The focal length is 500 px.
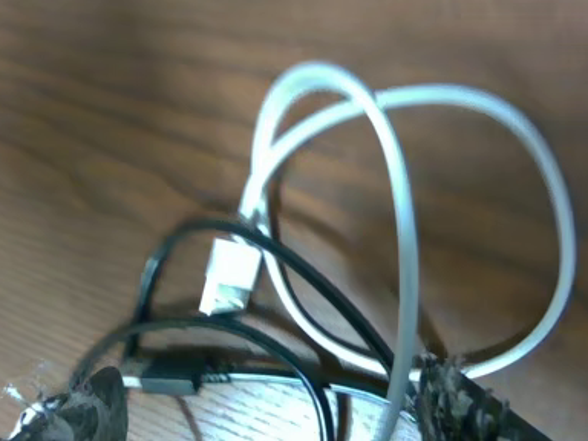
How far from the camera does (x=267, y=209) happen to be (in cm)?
16.4

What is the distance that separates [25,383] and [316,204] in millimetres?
141

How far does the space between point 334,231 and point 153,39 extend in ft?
0.340

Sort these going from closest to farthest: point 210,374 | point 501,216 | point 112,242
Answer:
point 501,216 → point 210,374 → point 112,242

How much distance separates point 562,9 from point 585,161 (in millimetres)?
42

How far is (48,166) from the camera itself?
7.89 inches

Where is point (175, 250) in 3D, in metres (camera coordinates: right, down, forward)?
(-0.042, 0.011, 0.174)

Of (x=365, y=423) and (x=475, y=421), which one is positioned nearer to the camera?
(x=475, y=421)

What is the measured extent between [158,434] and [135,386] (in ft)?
0.060

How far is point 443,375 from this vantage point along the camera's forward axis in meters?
0.090

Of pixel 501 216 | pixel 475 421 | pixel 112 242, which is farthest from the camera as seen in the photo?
pixel 112 242

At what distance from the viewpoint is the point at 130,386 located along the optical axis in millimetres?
173

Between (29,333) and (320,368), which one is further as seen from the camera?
(29,333)

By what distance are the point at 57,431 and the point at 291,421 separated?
0.315ft

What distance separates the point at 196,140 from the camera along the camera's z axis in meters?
0.176

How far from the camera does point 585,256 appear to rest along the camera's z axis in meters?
0.131

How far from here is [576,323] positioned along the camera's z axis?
130 mm

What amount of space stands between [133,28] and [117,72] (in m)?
0.018

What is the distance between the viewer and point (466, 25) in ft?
0.487

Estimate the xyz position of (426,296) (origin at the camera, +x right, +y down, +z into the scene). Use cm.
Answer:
(3.7, 2.2, 14.3)

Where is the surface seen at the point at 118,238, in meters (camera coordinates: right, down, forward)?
(-0.066, 0.007, 0.184)

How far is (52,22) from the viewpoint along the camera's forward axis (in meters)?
0.209

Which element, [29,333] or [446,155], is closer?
[446,155]
